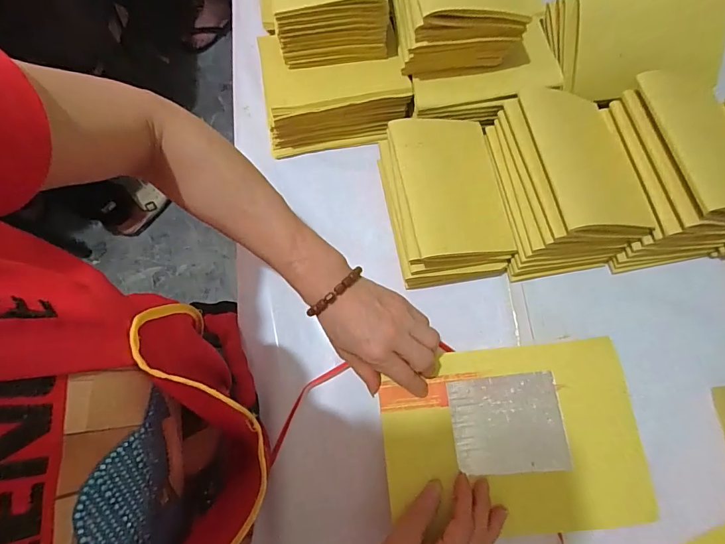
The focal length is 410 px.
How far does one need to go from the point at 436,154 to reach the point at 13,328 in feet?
1.294

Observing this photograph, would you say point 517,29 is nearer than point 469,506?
No

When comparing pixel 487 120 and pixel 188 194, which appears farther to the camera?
pixel 487 120

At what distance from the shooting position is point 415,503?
0.351m

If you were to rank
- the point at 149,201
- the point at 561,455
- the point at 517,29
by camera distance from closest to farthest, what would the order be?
the point at 561,455 < the point at 517,29 < the point at 149,201

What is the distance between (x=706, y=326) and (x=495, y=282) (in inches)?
9.17

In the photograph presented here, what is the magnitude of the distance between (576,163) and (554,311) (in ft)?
0.543

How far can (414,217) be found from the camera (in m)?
0.449

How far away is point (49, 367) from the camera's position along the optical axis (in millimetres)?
175

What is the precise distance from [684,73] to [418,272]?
0.367m

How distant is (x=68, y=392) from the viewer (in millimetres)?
181

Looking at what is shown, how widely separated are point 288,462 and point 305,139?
0.369 meters

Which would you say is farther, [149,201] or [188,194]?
[149,201]

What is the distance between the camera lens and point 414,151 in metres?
0.444

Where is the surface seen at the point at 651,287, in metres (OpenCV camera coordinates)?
(0.331, 0.018, 0.469)

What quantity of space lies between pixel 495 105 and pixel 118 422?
18.03 inches

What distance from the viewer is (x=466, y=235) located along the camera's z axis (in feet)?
1.527

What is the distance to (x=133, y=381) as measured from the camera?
20.7 centimetres

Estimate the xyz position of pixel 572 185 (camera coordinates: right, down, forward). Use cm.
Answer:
(22.6, -9.3, 44.1)

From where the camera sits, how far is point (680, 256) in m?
0.471

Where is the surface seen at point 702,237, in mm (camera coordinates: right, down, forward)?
(356, -36, 429)

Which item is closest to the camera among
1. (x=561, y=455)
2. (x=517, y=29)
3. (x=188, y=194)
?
(x=188, y=194)

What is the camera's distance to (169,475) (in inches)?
9.01
